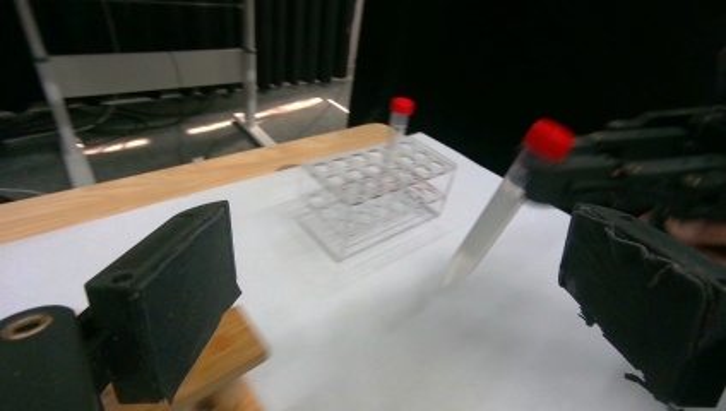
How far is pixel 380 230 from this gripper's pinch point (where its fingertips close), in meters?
0.30

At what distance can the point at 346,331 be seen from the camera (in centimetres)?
30.4

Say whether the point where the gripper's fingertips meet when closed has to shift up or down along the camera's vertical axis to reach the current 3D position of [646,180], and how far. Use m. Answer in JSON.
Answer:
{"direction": "up", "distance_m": 0.019}

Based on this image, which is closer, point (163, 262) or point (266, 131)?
point (163, 262)

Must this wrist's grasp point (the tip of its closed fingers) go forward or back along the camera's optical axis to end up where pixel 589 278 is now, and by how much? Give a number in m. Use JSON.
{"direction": "back", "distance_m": 0.033}

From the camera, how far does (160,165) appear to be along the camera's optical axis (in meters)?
1.53

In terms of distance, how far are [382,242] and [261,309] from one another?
147mm

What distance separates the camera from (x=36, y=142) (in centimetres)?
154.1

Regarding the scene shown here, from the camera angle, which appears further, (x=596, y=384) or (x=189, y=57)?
(x=189, y=57)

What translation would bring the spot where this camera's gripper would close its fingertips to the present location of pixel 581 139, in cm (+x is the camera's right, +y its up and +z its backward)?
(11.5, 4.6, -9.8)

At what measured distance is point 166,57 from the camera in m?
1.50

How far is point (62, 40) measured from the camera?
1543 mm

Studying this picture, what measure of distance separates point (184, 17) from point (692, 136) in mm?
2141

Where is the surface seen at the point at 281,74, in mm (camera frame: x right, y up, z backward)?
(-522, 845, -2378)

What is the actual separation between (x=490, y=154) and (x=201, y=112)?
4.977 feet

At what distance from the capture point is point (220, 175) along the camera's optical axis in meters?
0.49

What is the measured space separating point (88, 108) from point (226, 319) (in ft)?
6.97

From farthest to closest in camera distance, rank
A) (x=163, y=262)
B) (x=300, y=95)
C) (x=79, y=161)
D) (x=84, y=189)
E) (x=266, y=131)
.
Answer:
(x=300, y=95) → (x=266, y=131) → (x=79, y=161) → (x=84, y=189) → (x=163, y=262)

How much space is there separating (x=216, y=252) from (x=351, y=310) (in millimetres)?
251

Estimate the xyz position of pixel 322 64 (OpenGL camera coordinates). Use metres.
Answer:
(-0.277, 0.973, -2.541)

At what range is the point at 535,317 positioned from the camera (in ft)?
1.13

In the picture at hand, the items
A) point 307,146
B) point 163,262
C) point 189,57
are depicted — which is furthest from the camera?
point 189,57

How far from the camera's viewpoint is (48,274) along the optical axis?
30.4 cm

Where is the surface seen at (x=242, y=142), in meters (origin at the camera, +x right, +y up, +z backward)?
(-0.577, 0.303, -1.775)

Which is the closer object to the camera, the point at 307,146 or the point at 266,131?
the point at 307,146

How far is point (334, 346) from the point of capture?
0.955ft

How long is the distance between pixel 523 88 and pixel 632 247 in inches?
44.44
